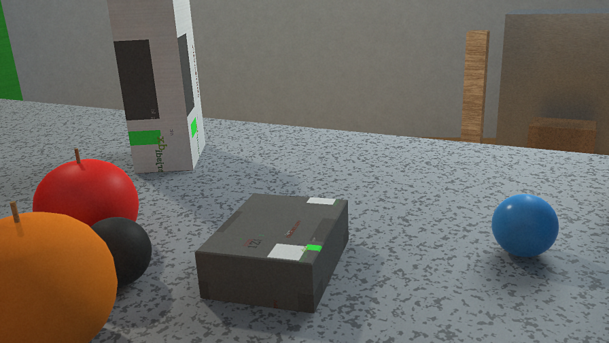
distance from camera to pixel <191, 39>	56 cm.
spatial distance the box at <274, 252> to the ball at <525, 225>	15 cm.
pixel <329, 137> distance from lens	62 cm.
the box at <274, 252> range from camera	30 cm.
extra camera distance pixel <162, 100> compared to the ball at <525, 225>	18 cm.
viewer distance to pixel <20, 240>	24 cm.
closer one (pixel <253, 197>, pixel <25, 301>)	Pixel <25, 301>.
